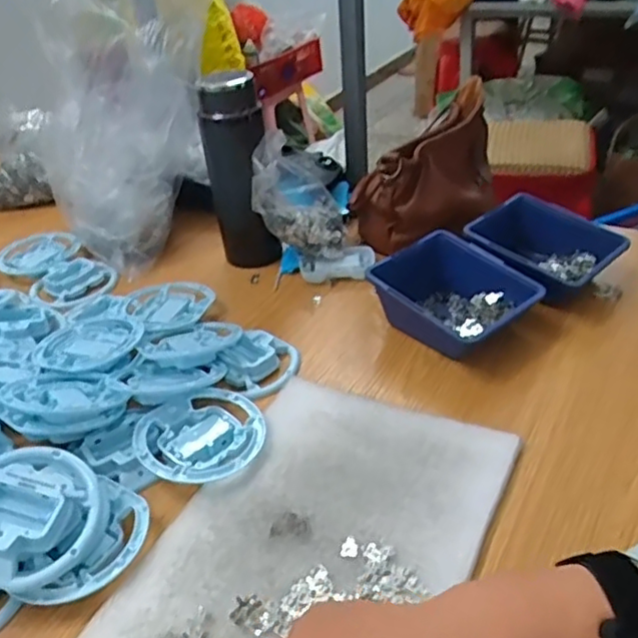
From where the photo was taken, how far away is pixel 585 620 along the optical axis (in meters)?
0.28

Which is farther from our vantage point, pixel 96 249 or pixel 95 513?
pixel 96 249

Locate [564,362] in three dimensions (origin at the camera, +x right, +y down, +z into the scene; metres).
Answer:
(0.229, 0.040, 0.590)

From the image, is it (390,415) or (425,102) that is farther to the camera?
(425,102)

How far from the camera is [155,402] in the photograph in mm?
555

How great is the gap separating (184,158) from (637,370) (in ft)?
2.11

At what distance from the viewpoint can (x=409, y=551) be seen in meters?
0.43

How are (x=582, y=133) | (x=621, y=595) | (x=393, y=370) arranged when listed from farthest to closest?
(x=582, y=133), (x=393, y=370), (x=621, y=595)

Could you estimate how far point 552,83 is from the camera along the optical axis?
195.6 centimetres

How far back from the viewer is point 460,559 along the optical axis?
42.9cm

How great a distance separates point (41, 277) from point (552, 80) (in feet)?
5.67

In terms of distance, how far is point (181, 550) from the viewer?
0.45 meters

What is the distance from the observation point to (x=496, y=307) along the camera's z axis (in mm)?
640

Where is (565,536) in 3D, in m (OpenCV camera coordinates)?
(0.174, 0.153, 0.446)

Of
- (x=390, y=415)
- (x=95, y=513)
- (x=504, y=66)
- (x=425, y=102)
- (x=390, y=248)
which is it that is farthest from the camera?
(x=425, y=102)

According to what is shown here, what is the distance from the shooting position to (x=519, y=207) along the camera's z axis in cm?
71.6

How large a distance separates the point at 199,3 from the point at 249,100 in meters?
0.17

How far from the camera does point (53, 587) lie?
427 mm

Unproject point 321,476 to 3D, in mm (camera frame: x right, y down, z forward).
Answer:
(2, 123, 497)

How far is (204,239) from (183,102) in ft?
0.57

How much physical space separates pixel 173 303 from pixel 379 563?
1.284ft

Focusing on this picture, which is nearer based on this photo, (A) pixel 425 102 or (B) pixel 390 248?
(B) pixel 390 248

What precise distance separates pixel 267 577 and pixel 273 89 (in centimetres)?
207.7
